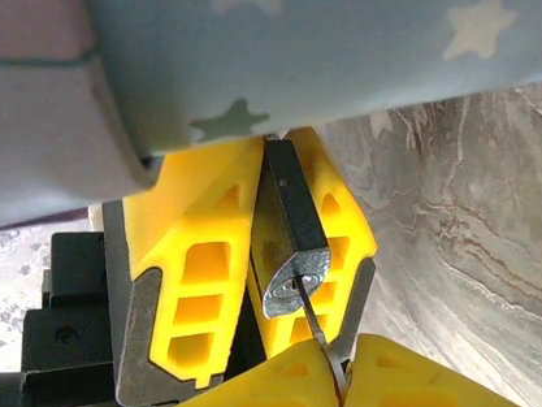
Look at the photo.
In the camera frame, which vertical direction should the end effector take to avoid the padlock near 296,204: down or up?
A) down B) up
Answer: A
When the key near 334,362 is moved to the padlock near 296,204, is the motion up or down in the image?
A) up B) down
Answer: A
If the camera-carrying gripper advances 0.041 m, do the fingertips travel past the point even with the padlock near 296,204?
A) No B) Yes
Answer: B
